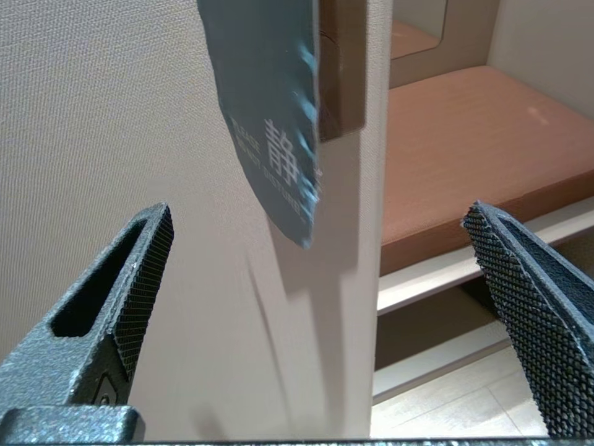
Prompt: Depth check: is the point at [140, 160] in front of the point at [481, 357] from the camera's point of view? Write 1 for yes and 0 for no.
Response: 1

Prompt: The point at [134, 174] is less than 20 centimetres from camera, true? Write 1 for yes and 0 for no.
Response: 0

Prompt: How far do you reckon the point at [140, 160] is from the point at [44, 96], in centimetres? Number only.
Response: 5.9

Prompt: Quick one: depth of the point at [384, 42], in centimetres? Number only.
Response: 26.1

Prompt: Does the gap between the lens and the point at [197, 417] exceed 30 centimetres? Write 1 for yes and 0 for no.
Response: 1

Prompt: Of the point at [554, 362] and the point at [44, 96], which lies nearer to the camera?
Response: point at [554, 362]

